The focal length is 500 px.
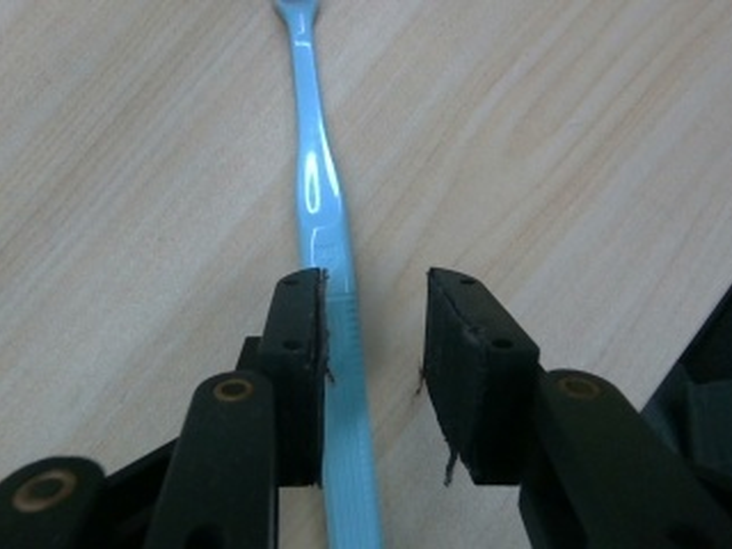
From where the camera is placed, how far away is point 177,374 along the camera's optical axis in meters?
0.117

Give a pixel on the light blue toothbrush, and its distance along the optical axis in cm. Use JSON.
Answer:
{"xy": [323, 241], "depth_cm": 12.1}

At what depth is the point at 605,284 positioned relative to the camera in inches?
5.11

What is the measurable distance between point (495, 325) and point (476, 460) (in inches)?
0.81

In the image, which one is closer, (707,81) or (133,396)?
(133,396)

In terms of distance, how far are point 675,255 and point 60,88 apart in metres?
0.162

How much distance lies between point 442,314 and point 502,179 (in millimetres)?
55

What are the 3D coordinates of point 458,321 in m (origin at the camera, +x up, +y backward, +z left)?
(-0.007, -0.080, -0.015)

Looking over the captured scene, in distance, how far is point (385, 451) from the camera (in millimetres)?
122

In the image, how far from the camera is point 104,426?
114 millimetres

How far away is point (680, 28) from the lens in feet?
0.446

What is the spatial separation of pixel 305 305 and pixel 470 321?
0.087 feet

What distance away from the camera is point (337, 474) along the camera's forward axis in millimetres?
118

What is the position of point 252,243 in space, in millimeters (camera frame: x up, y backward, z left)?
(8, -121, 28)

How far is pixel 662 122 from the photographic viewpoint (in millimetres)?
134

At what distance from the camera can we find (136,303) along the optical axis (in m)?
0.117
